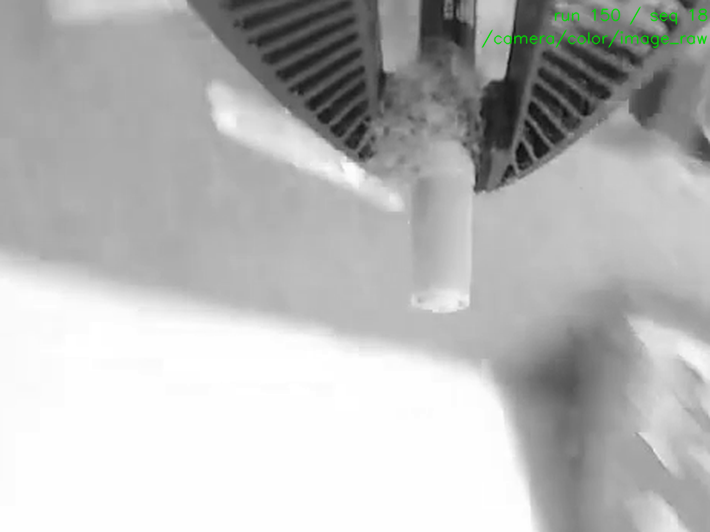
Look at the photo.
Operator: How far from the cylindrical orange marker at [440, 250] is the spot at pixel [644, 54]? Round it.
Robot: 4 centimeters
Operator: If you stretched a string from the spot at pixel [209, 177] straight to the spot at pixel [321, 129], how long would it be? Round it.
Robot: 37 centimeters
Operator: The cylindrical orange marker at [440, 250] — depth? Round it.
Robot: 12 centimeters
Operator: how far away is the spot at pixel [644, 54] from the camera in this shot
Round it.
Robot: 9 centimeters
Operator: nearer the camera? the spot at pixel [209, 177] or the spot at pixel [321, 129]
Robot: the spot at pixel [321, 129]
